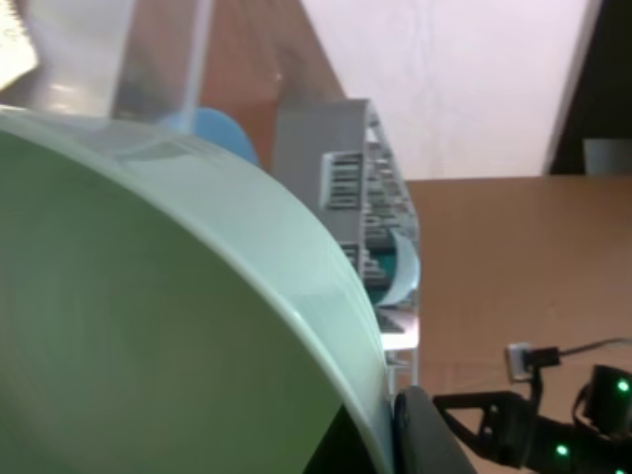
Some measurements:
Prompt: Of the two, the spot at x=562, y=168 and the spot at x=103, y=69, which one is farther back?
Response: spot at x=562, y=168

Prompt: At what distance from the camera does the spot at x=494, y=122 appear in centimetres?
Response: 95.0

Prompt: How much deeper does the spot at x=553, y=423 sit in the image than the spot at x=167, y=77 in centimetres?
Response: 29.2

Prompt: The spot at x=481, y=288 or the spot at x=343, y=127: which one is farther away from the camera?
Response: spot at x=481, y=288

